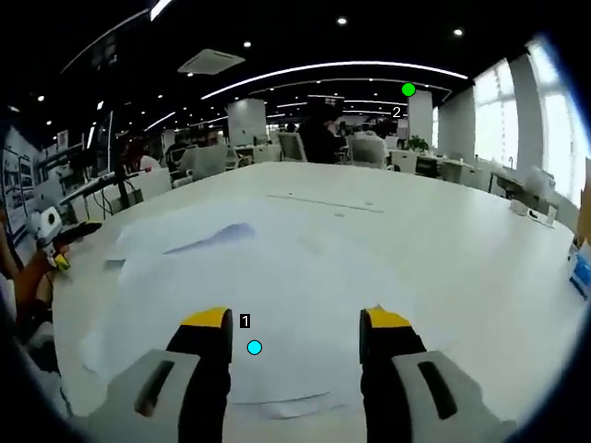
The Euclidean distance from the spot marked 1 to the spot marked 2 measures 6121 millimeters.
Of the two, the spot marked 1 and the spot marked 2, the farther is the spot marked 2.
